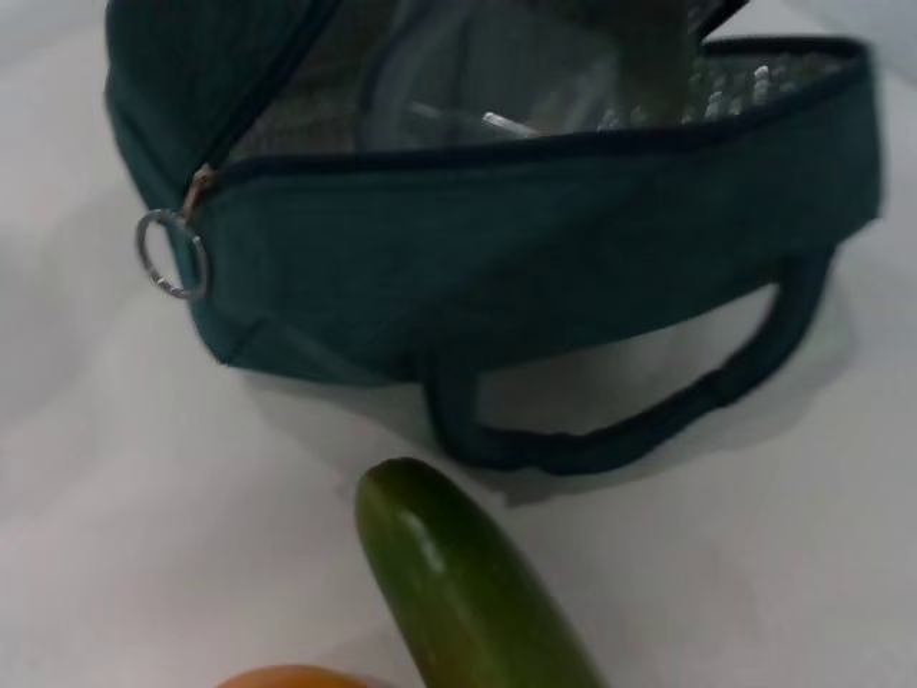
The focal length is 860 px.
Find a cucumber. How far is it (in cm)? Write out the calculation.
Location: (460, 586)
Endpoints: (401, 633), (522, 556)
Span in pixels = sqrt((522 - 401)^2 + (633 - 556)^2) = 143 px
Physical span ≈ 4.4 cm
Distance = focal length * physical span / span in pixels = 860 * 4.4 / 143 = 26.5 cm
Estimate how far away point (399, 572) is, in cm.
27.2
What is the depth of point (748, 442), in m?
0.34
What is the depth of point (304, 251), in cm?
25.2
